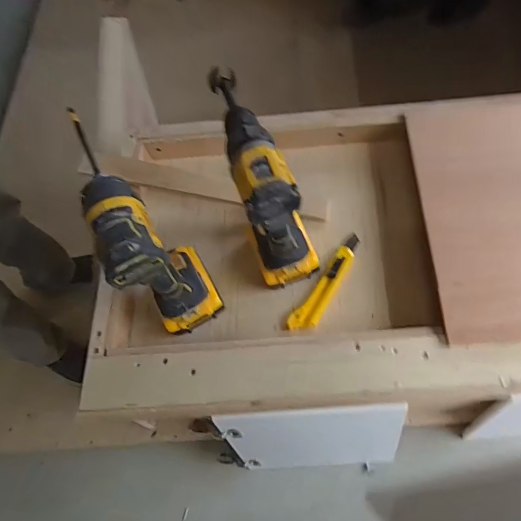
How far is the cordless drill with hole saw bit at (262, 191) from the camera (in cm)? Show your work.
Edges: (229, 69), (296, 280)
Actual size ≈ 28.9 cm
Size in pixels = √((296 − 229)² + (280 − 69)²) = 221 px
Focal length ≈ 430 px
Depth = focal length × actual size / size in pixels = 430 × 28.9 / 221 = 56.2 cm
